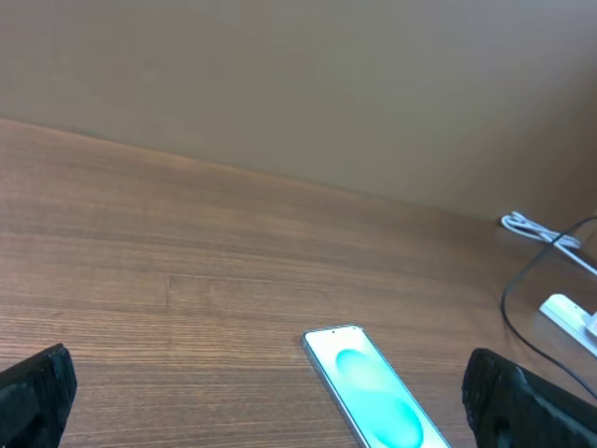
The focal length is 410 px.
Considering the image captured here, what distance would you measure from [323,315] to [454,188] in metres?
0.514

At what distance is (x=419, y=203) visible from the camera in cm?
80.1

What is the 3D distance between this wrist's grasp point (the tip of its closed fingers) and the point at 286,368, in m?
0.251

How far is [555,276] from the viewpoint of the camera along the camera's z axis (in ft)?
2.429

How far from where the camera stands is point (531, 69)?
2.300 ft

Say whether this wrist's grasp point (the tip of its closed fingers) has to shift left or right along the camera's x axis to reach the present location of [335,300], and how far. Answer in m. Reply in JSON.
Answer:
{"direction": "right", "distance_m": 0.045}

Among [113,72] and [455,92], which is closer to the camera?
[113,72]

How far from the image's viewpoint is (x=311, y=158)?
2.214 feet

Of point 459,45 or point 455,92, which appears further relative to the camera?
point 455,92

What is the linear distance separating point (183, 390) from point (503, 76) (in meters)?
0.695

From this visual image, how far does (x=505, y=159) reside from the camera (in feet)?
2.632

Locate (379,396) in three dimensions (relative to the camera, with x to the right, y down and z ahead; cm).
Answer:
(6.6, 14.0, 33.1)

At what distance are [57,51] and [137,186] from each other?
0.642 ft

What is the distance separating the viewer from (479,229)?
811 millimetres

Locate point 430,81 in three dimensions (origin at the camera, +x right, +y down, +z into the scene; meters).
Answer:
(0.212, -0.229, 0.660)

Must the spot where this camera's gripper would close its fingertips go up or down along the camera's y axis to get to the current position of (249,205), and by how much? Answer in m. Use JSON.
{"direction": "up", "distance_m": 0.058}

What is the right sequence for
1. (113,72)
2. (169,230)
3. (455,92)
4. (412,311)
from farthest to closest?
(455,92) > (113,72) > (412,311) > (169,230)

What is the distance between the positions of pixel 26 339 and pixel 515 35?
760 millimetres

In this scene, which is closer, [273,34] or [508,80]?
[273,34]

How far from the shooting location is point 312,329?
38.3 centimetres

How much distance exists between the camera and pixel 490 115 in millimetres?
730

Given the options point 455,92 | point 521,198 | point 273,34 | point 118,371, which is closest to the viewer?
point 118,371

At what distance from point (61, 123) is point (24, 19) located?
12.9 centimetres

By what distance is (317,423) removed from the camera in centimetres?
29.7

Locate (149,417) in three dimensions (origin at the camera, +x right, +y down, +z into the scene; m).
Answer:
(-0.096, 0.125, 0.253)

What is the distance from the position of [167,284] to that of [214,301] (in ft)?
0.150

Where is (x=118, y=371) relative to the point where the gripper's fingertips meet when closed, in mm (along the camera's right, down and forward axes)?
(-118, 68, 176)
